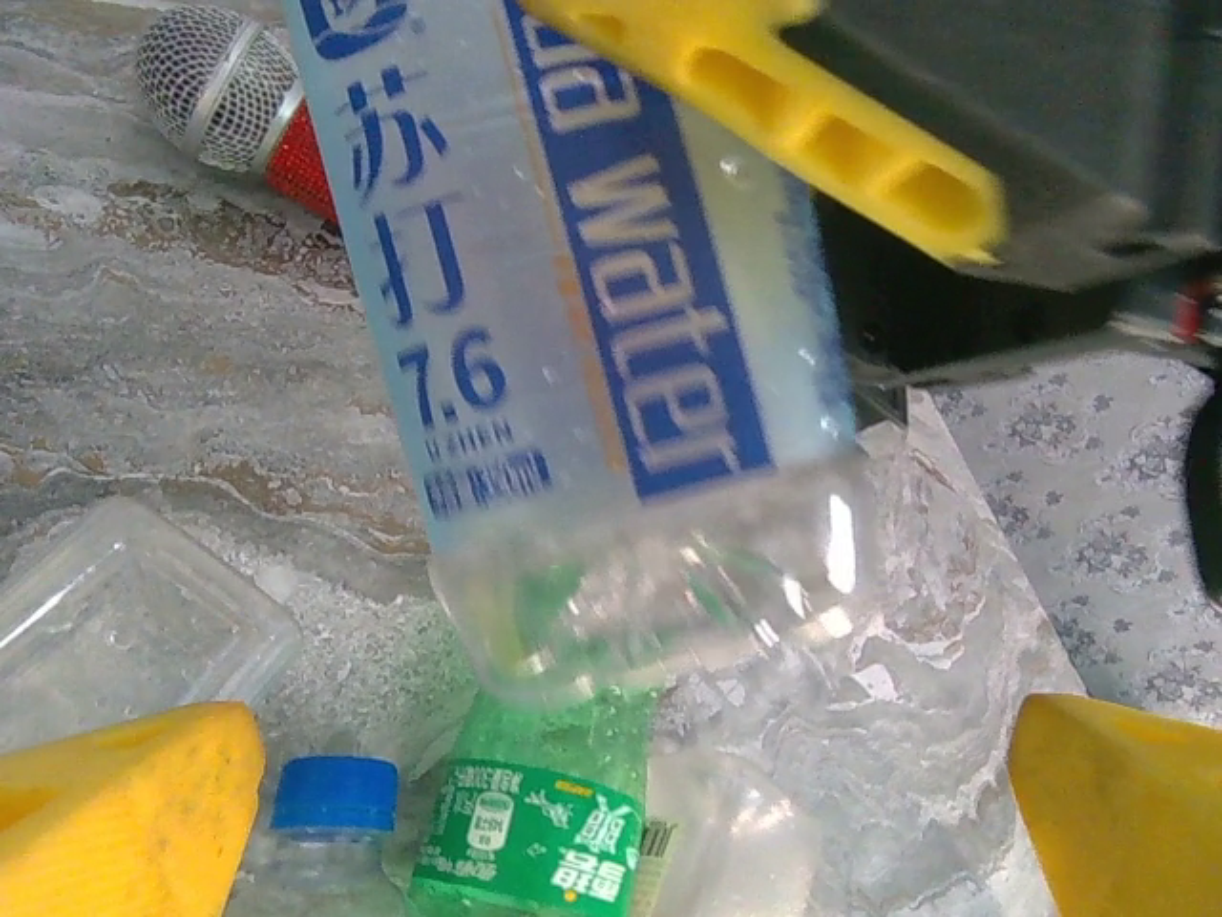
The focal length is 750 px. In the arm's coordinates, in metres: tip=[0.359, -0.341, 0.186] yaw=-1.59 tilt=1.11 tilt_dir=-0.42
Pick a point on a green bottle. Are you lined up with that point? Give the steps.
Green bottle: at (541, 803)
Going straight down, the gripper lands at: (308, 811)
Gap right in the picture ≈ 0.054 m
Gap up in the picture ≈ 0.004 m
Picture right, in the arm's axes = (cos(yaw), sin(yaw)) = (cos(-1.59), sin(-1.59)) = (-0.019, -1.000)
Picture up, in the arm's axes = (-sin(yaw), cos(yaw)) = (1.000, -0.019)
Move = gap right × picture right + gap up × picture up = 0.054 × (-0.019, -1.000) + 0.004 × (1.000, -0.019) = (0.003, -0.054) m
Goal = tip + move = (0.359, -0.341) + (0.003, -0.054) = (0.362, -0.395) m
Length of the move = √(0.003² + (-0.054)²) = 0.054 m
Lined up (within 0.02 m)? 0.054 ≥ 0.02, so no
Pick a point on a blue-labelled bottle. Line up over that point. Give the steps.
Blue-labelled bottle: at (592, 281)
Going straight down, the gripper lands at: (308, 811)
Gap right in the picture ≈ -0.023 m (as if seen from straight overhead; perspective puts the point's pixel right of the landing spot)
Gap up in the picture ≈ 0.047 m
Picture right, in the arm's axes = (cos(yaw), sin(yaw)) = (cos(-1.59), sin(-1.59)) = (-0.019, -1.000)
Picture up, in the arm's axes = (-sin(yaw), cos(yaw)) = (1.000, -0.019)
Move = gap right × picture right + gap up × picture up = -0.023 × (-0.019, -1.000) + 0.047 × (1.000, -0.019) = (0.047, 0.022) m
Goal = tip + move = (0.359, -0.341) + (0.047, 0.022) = (0.406, -0.319) m
Length of the move = √(0.047² + 0.022²) = 0.052 m
Lined up before moving (within 0.02 m)? 0.052 ≥ 0.02, so no
